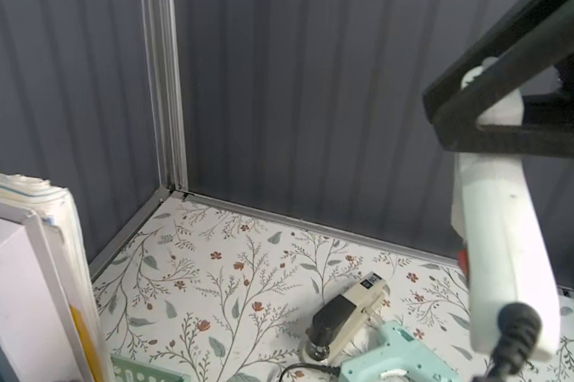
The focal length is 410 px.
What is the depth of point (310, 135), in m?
0.673
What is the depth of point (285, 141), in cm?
69.4
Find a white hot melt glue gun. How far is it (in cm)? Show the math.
Position in the image: (506, 249)
Endpoints: (467, 262), (546, 250)
Size in pixels = sqrt((546 - 467)^2 + (262 - 250)^2) = 80 px
Actual size: about 2.5 cm
Distance from the camera = focal length * actual size / size in pixels = 410 * 2.5 / 80 = 12.8 cm
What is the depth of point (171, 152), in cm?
74.2
